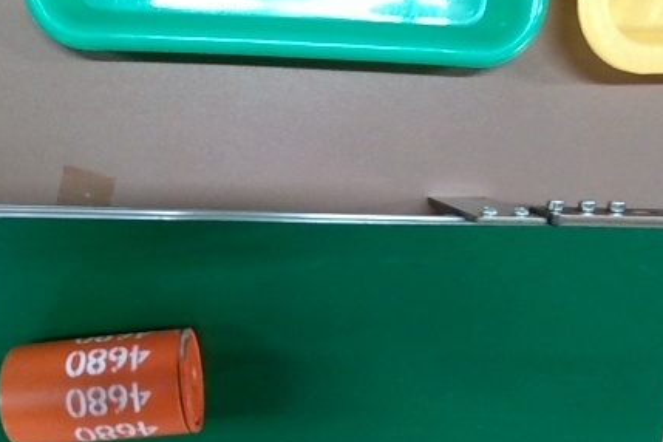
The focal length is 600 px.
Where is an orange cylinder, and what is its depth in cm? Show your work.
Position in the image: (133, 385)
Edges: (96, 337), (105, 441)
Size in the image = √((105 - 96)² + (441 - 337)²) = 104 px
True size ≈ 4.4 cm
Depth = focal length · true size / size in the image = 600 · 4.4 / 104 = 25.4 cm
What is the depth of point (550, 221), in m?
0.268
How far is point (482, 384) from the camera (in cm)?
28.4
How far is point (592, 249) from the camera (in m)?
0.270
